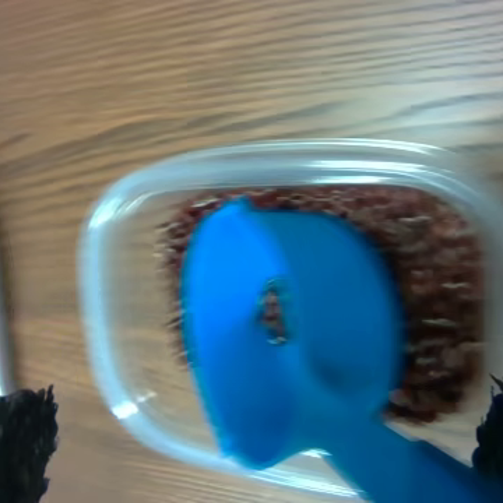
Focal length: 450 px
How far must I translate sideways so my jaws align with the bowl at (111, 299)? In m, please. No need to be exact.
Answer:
0.07m left
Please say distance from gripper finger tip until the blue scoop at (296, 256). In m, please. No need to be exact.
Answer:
0.07m
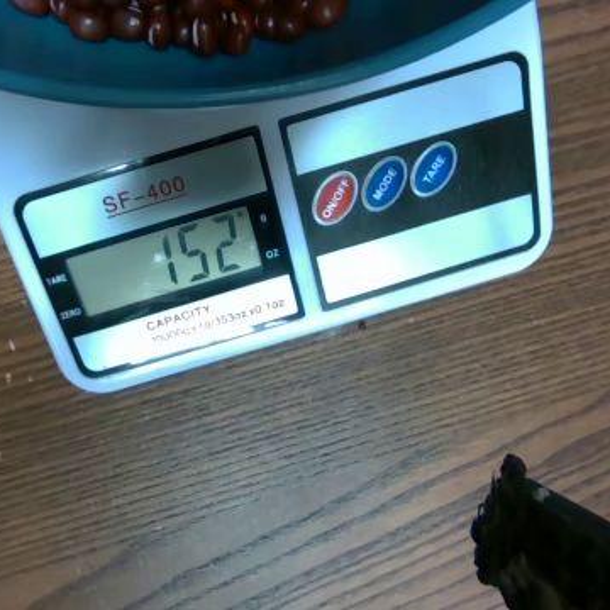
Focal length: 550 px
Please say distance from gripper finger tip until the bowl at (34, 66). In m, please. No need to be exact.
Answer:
0.07m
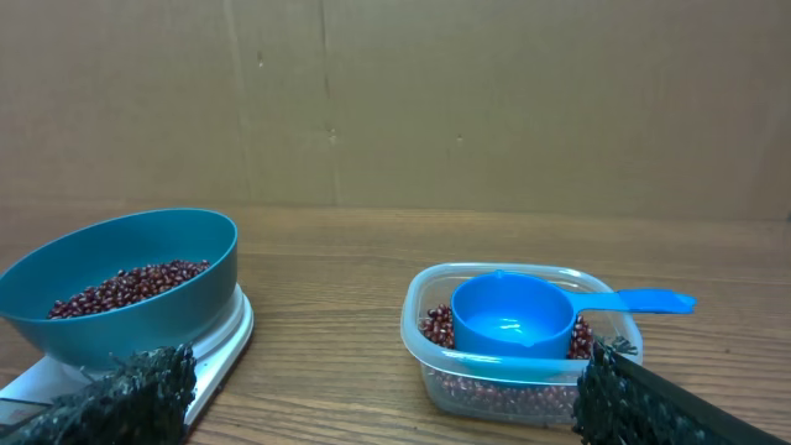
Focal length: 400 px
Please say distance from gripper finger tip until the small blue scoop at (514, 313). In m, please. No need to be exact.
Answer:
0.25m
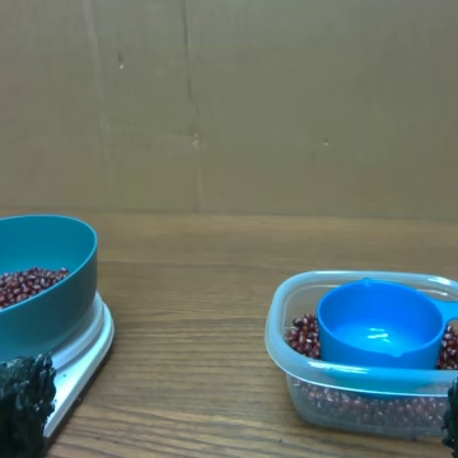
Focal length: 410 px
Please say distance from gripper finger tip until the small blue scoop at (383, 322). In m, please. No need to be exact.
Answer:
0.25m
